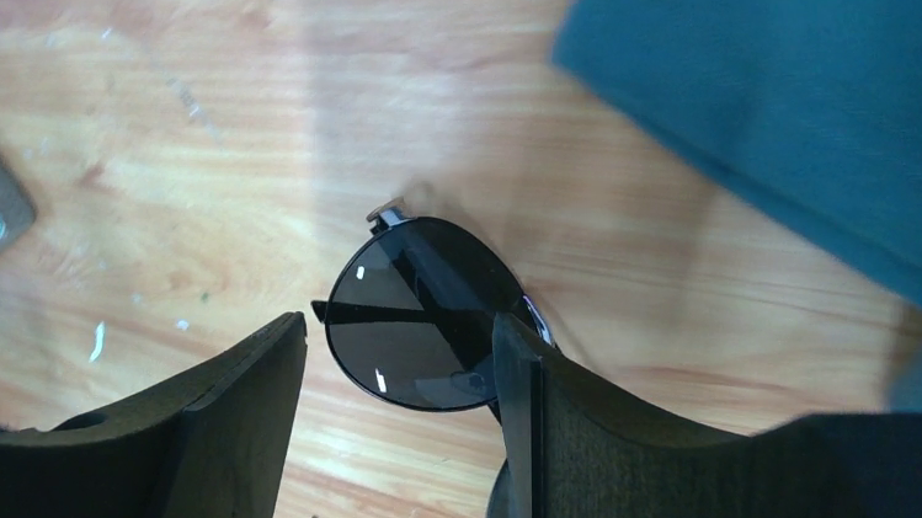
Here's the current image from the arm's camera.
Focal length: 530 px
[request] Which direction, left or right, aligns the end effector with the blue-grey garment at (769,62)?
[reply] With the gripper as reference, the blue-grey garment at (769,62) sits to the right.
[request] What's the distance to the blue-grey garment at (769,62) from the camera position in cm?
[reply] The image puts the blue-grey garment at (769,62) at a depth of 10.7cm.
